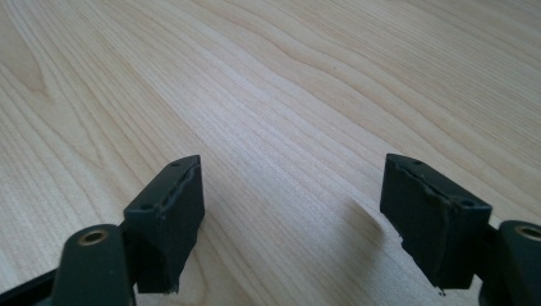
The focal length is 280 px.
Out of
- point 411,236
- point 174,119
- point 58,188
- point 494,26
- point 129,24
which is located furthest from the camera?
point 494,26

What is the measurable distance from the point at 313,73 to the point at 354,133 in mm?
42

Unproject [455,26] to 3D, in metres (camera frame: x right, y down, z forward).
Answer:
(0.124, -0.085, 0.185)

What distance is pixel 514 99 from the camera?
0.505 ft

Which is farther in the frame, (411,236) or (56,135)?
(56,135)

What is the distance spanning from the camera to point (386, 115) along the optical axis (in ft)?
0.46

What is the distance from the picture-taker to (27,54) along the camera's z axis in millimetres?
140

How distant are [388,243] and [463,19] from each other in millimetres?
174

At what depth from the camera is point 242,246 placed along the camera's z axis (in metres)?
0.10

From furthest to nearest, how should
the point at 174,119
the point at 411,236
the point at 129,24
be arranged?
the point at 129,24 > the point at 174,119 > the point at 411,236

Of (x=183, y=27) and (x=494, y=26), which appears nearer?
(x=183, y=27)

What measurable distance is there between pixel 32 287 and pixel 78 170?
0.218ft

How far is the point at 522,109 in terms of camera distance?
0.15 meters

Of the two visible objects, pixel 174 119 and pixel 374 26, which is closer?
pixel 174 119

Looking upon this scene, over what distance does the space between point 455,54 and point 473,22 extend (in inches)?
1.67

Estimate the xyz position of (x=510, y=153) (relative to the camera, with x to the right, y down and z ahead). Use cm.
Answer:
(11.7, 0.0, 13.4)

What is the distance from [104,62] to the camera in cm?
14.2

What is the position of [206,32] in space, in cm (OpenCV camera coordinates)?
(-3.7, -7.0, 16.0)

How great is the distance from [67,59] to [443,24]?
227 mm

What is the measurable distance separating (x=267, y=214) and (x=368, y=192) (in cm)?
4.4

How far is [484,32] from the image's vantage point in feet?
0.60

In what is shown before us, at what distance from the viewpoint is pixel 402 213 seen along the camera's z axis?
0.272 feet

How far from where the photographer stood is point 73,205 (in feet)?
0.34
